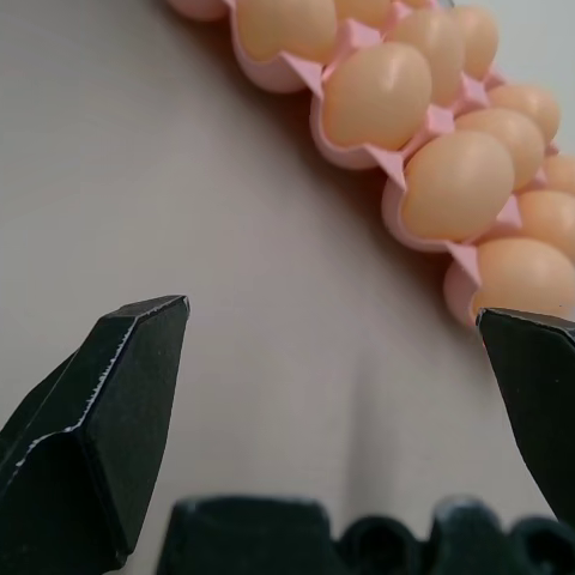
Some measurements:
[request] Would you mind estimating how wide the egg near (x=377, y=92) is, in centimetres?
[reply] 4 cm
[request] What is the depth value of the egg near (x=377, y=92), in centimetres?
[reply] 17 cm
